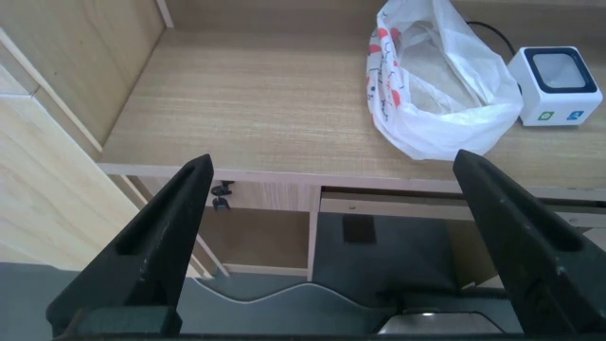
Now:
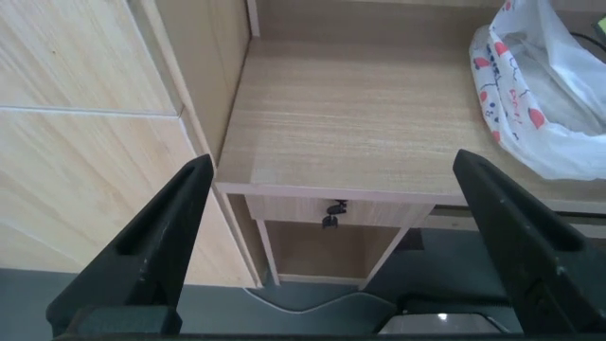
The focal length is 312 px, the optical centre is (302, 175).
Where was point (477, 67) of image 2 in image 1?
[369, 53]
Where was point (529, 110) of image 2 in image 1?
[392, 91]
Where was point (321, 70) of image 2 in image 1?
[224, 59]
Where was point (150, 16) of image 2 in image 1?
out of view
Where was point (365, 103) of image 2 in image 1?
[260, 89]
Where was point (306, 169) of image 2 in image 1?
[186, 150]
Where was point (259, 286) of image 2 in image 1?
[208, 276]
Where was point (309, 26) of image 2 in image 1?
[224, 18]
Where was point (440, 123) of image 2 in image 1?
[328, 108]
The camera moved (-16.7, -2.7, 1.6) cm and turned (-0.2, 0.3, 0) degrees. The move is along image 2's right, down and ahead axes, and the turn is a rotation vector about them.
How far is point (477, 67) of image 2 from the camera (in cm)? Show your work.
Match in image 1: (369, 53)
Lens distortion: small
With the camera's turn undone = (369, 53) rotated by (0.2, -0.3, 0) degrees = (367, 52)
Disparity in x = 367 - 477 = -110 px
Pixels from centre = 367 - 302 = 65 px
Depth = (focal length * move right - pixels from centre * move ahead) / disparity = (312 * (-16.7) - 65 * 1.6) / (-110) = (-5210.4 - 104) / (-110) = -5314.4 / (-110) = 48.3 cm
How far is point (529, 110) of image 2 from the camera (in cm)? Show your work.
Match in image 1: (392, 91)
Lens distortion: small
With the camera's turn undone = (392, 91) rotated by (0.2, -0.3, 0) degrees = (390, 90)
Disparity in x = 390 - 529 = -139 px
Pixels from centre = 390 - 302 = 88 px
Depth = (focal length * move right - pixels from centre * move ahead) / disparity = (312 * (-16.7) - 88 * 1.6) / (-139) = (-5210.4 - 140.8) / (-139) = -5351.2 / (-139) = 38.5 cm
